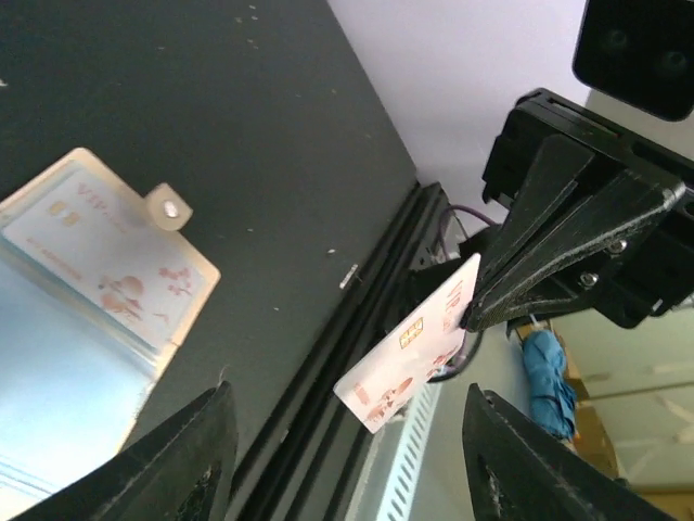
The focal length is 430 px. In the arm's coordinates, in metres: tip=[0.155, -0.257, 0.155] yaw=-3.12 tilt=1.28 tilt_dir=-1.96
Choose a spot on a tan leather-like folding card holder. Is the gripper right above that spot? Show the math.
Tan leather-like folding card holder: pixel (98, 271)
Where the gripper would land: (66, 473)
Offset right in the image ≈ -0.020 m (measured in the arm's xy plane; from this camera angle, the point appears right of the landing spot)
Offset up in the image ≈ 0.086 m
Image right, in the arm's axes = (cos(yaw), sin(yaw)) = (cos(-3.12), sin(-3.12)) = (-1.000, -0.022)
Image up, in the arm's axes = (-sin(yaw), cos(yaw)) = (0.022, -1.000)
Move = offset right × image right + offset up × image up = -0.020 × (-1.000, -0.022) + 0.086 × (0.022, -1.000) = (0.022, -0.086) m
New position = tip + move = (0.155, -0.257) + (0.022, -0.086) = (0.177, -0.343) m
Distance to move = √(0.022² + (-0.086)²) = 0.089 m
Lined up (within 0.02 m)? 0.089 ≥ 0.02, so no
